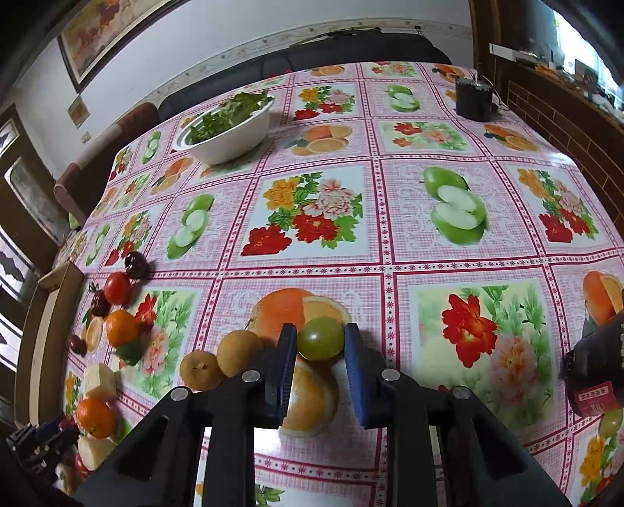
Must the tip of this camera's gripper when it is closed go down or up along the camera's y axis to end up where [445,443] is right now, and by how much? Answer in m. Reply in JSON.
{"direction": "down", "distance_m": 0.018}

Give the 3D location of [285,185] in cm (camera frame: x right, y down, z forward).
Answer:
(-3.1, -7.8, 21.6)

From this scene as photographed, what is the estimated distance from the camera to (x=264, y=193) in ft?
0.713

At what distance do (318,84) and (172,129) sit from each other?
306 mm

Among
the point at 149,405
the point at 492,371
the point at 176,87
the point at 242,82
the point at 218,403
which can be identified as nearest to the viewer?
the point at 218,403

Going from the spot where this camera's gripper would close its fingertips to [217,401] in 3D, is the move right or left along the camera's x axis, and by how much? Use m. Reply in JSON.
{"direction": "left", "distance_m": 0.034}

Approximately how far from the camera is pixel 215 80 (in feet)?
3.310

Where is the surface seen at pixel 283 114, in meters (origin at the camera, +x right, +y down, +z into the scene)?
(-0.055, -0.239, 0.315)

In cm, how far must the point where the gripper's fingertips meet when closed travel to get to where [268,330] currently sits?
3.3

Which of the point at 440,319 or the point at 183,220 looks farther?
the point at 183,220

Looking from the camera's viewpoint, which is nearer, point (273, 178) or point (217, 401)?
point (217, 401)

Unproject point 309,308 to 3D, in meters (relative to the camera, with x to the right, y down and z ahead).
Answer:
(-0.005, 0.024, 0.143)

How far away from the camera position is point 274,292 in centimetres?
15.5

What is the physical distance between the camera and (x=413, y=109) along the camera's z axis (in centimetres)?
27.2

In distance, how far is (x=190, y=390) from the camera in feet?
0.217

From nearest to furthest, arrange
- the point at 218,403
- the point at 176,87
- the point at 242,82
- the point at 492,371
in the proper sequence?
the point at 218,403, the point at 492,371, the point at 242,82, the point at 176,87

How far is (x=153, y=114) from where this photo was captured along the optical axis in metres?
1.194

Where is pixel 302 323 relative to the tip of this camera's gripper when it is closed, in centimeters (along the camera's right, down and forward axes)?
(-1.1, -0.4, 0.9)

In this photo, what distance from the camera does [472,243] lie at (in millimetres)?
140

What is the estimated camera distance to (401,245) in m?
0.153

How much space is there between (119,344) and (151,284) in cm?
7.1

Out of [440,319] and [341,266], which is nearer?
[440,319]

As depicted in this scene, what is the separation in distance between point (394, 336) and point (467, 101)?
0.331 metres

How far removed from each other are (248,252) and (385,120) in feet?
0.808

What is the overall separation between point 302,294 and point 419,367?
0.082m

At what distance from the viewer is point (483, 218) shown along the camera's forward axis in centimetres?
14.8

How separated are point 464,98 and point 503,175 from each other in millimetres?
162
